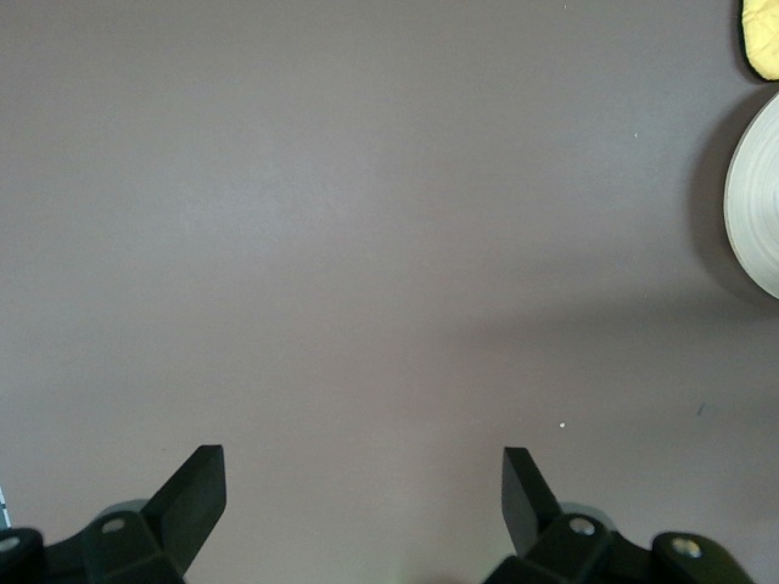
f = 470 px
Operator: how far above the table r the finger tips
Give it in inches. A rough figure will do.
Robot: 19 in
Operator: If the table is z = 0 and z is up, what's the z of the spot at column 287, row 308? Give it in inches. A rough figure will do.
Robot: 0 in
